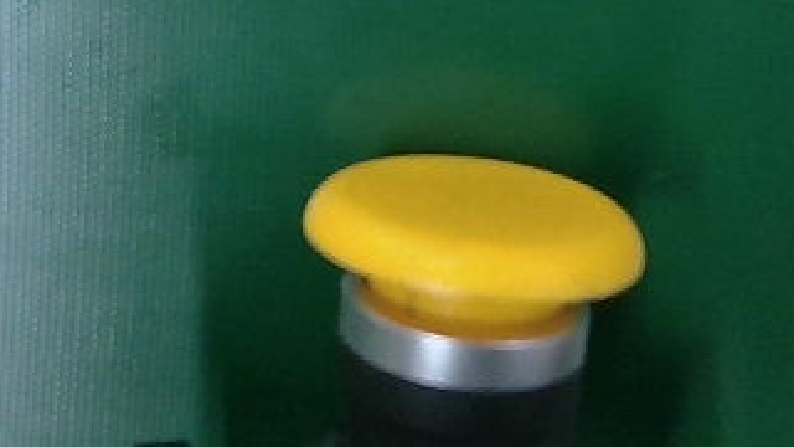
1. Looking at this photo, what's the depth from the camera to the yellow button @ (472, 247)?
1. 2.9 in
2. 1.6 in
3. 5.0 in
3.
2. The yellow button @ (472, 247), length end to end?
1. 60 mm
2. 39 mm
2.
